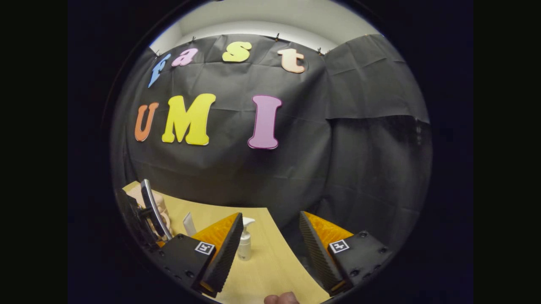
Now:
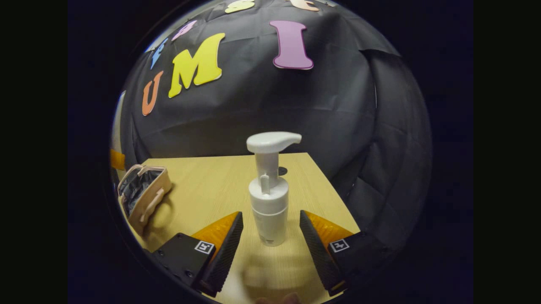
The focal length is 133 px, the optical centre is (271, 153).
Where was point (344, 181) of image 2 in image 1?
[298, 227]
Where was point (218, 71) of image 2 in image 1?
[206, 138]
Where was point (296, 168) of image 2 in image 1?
[257, 220]
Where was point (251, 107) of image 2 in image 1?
[228, 173]
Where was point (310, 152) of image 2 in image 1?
[268, 207]
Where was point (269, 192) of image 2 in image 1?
[243, 235]
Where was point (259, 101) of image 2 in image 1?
[235, 170]
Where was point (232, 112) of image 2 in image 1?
[214, 174]
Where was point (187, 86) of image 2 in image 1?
[179, 139]
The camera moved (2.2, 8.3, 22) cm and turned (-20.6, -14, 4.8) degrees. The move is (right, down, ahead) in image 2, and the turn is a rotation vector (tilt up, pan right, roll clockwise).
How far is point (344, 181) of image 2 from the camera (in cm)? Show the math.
In image 1: (298, 227)
Lens distortion: too large to triangulate
Depth by eye ≈ 62.3 cm
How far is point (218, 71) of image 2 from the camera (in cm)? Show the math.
In image 1: (206, 138)
Lens distortion: too large to triangulate
Depth by eye ≈ 40.6 cm
